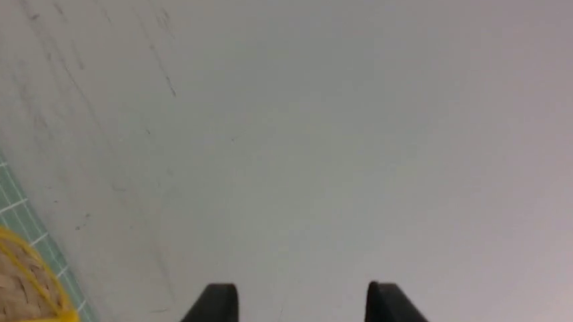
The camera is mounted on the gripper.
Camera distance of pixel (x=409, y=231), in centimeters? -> 81.4
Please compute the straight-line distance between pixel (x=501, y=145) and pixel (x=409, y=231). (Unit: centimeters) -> 16.6
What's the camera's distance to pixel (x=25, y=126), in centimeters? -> 75.5
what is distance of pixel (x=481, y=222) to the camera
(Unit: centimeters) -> 81.8
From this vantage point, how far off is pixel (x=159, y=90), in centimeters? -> 76.8
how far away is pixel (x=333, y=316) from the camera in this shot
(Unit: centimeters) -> 81.9
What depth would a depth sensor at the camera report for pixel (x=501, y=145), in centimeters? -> 80.6
